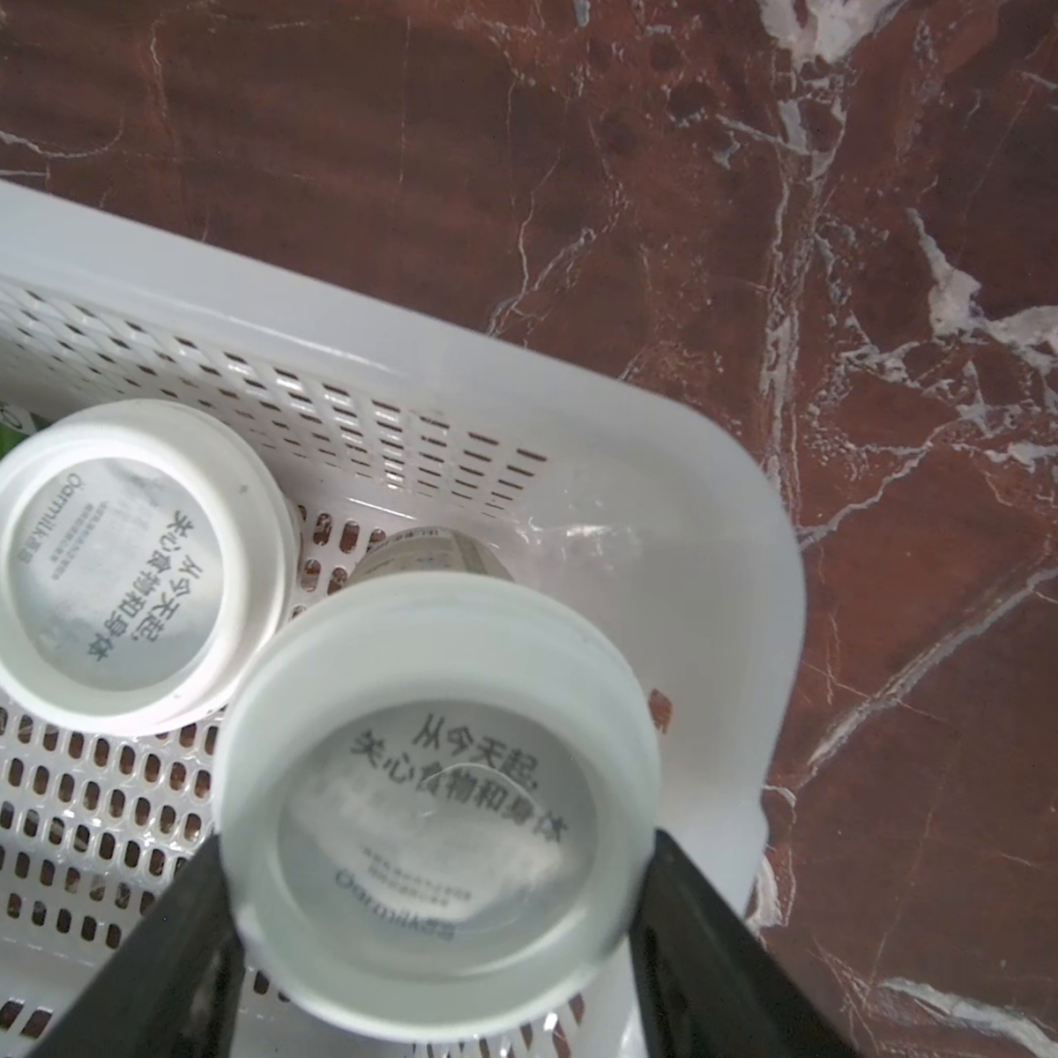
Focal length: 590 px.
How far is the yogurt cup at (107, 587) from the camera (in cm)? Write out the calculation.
Actual span ≈ 7.1 cm
Opposite edges: (23, 705), (223, 427)
Span in pixels = √((223 - 23)² + (705 - 427)²) = 342 px
Depth = focal length × actual span / span in pixels = 590 × 7.1 / 342 = 12.2 cm
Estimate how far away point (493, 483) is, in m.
0.153
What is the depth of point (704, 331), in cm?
20.6
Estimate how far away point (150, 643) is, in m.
0.135
